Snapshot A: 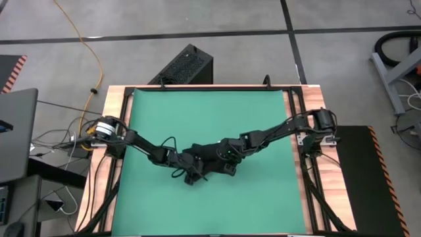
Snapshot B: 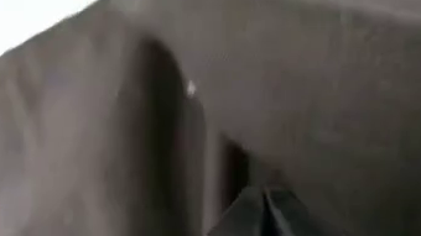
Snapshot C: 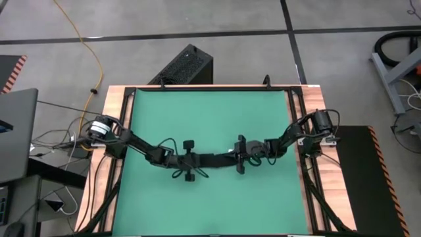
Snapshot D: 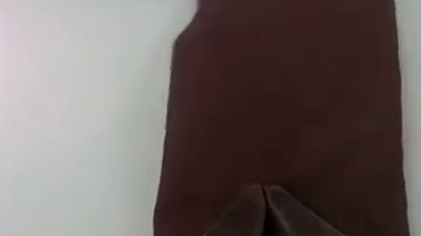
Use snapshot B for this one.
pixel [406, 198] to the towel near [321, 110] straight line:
3.8 cm
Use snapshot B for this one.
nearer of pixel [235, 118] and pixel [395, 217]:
pixel [395, 217]
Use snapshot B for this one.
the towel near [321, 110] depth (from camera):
13.2 cm
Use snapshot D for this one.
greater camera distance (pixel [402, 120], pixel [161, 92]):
pixel [161, 92]
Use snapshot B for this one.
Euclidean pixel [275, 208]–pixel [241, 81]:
7.0 cm
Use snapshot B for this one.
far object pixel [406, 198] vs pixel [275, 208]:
pixel [406, 198]
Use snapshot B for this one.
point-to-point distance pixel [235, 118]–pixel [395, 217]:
6.4 cm
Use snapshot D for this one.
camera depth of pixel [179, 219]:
12.1 cm
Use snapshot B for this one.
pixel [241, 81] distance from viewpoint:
15.0 cm
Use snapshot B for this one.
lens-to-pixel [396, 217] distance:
11.4 cm
